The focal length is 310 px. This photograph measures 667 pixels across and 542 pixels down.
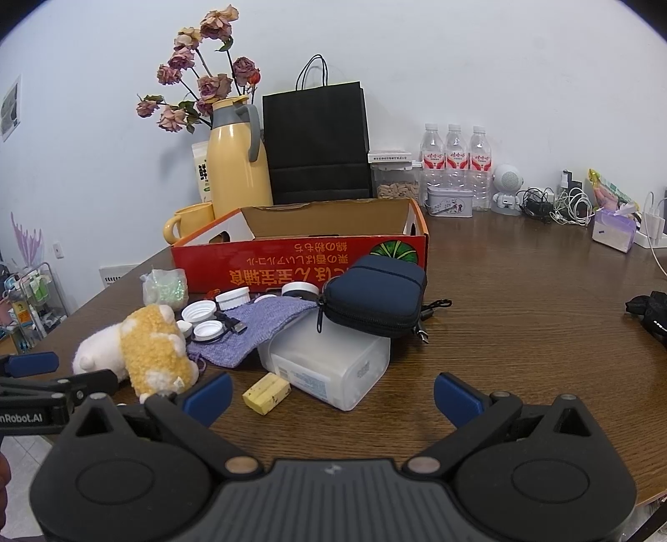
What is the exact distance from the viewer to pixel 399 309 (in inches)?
8.08

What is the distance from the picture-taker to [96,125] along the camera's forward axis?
809mm

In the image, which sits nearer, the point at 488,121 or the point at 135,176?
the point at 488,121

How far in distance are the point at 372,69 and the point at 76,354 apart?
849 mm

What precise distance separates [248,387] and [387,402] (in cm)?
11.1

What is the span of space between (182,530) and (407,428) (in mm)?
179

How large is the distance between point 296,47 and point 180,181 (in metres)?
0.562

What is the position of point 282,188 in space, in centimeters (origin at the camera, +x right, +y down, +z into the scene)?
(-12.8, -28.2, 73.5)

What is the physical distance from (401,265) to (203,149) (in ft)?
2.109

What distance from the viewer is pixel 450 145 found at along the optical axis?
2.236 ft

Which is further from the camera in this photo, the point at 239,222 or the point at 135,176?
the point at 135,176

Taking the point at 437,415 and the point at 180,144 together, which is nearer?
the point at 437,415

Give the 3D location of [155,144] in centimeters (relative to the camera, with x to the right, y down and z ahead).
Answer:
(-60.8, -53.6, 83.5)

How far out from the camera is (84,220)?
1.033m

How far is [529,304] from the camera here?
0.307 meters

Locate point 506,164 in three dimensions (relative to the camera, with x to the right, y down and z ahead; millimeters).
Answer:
(447, -352, 654)

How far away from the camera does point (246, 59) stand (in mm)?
525

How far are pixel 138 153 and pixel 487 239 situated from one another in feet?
3.673

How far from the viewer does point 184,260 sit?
1.236 ft

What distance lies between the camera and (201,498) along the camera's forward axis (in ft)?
0.141

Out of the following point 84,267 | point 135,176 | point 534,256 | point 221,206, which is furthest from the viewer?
point 84,267

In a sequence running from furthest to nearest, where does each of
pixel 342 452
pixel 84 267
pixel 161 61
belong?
pixel 84 267 > pixel 161 61 > pixel 342 452

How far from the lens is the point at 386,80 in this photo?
0.646 m
